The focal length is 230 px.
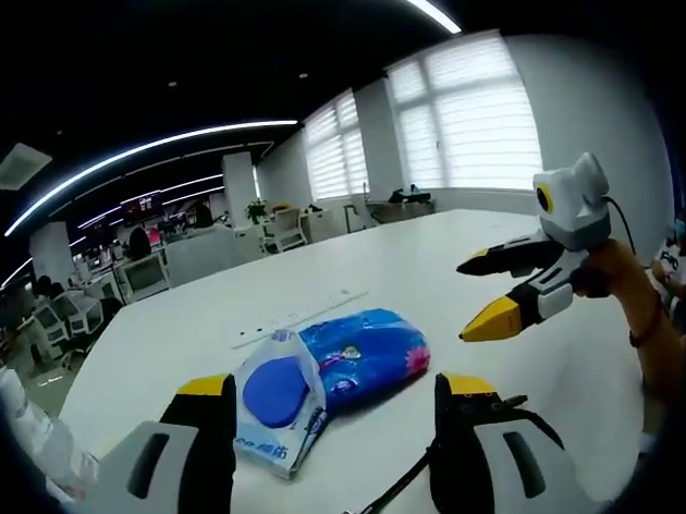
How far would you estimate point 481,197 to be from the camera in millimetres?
1938

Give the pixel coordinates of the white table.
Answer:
(432, 256)

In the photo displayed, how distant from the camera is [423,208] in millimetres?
2388

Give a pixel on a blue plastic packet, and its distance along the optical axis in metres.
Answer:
(365,354), 0.223 metres

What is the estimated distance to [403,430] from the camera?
0.17m

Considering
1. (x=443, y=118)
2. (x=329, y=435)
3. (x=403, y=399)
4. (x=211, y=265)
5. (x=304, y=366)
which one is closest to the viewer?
(x=329, y=435)

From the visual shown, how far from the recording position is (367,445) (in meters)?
0.16

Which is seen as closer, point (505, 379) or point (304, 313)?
point (505, 379)

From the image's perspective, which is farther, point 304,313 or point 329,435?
point 304,313

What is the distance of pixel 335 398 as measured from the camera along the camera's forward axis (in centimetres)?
18.4

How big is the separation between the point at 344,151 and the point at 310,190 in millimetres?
1416

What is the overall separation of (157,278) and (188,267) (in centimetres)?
81.1

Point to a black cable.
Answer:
(404, 481)

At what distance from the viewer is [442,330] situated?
0.31 metres

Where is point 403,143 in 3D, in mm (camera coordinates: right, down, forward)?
(762, -1454, 2616)

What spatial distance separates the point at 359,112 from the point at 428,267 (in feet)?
11.10

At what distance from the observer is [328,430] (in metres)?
0.18

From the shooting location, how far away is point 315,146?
4.37 m

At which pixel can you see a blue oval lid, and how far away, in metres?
[274, 400], 0.207 metres

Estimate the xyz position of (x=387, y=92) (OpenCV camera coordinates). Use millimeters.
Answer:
(596, -2259, 2520)

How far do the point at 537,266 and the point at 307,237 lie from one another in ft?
11.20
